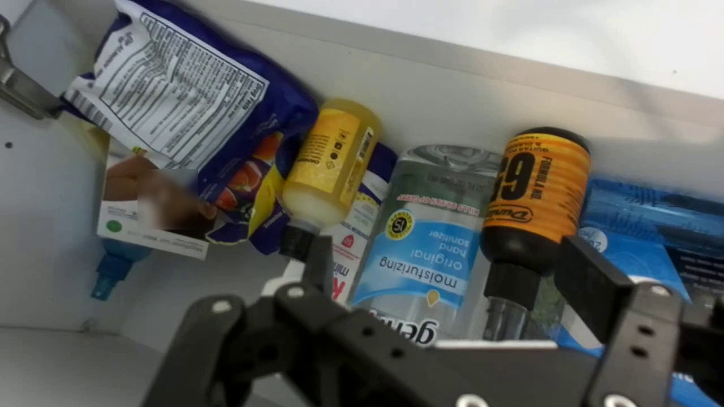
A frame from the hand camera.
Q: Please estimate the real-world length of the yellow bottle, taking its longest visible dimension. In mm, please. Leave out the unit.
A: 112
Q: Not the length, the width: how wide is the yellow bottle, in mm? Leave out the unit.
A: 45
